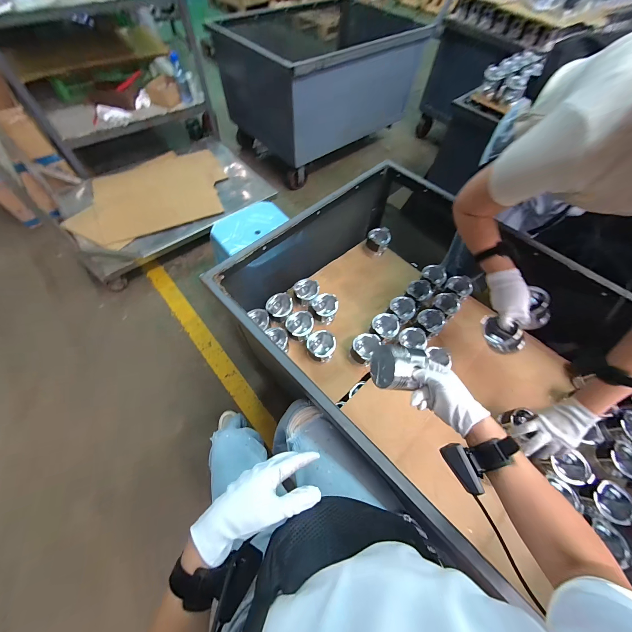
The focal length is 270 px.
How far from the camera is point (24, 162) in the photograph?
130.6 cm

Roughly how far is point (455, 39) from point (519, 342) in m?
2.04

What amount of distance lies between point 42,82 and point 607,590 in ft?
9.22

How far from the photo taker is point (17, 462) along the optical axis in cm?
100.0

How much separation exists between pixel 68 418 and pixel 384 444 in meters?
1.30

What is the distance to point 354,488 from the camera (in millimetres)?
518

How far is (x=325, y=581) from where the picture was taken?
0.823 ft

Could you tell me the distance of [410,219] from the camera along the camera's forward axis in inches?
64.41

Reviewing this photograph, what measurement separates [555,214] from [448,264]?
0.36 metres

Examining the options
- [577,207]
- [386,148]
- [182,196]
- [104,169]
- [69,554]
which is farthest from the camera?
[386,148]

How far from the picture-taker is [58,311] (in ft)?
4.19

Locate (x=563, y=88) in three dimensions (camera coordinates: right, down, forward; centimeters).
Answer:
(51.3, -47.1, 55.3)

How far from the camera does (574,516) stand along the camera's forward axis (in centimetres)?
32.7

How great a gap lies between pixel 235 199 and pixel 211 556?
166.2 cm

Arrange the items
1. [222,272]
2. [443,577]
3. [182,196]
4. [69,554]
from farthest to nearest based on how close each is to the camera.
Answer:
[182,196], [69,554], [222,272], [443,577]

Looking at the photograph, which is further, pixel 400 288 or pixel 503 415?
pixel 400 288

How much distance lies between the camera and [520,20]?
1.40 metres

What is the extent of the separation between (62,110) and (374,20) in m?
2.02

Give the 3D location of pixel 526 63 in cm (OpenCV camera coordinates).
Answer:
(83.6, -100.2, 105.7)

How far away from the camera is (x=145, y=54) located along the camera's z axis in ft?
5.14

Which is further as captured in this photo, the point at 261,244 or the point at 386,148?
the point at 386,148

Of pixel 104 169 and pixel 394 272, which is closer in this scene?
pixel 394 272

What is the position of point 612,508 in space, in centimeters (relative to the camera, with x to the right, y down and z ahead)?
(68.1, 44.3, 61.4)
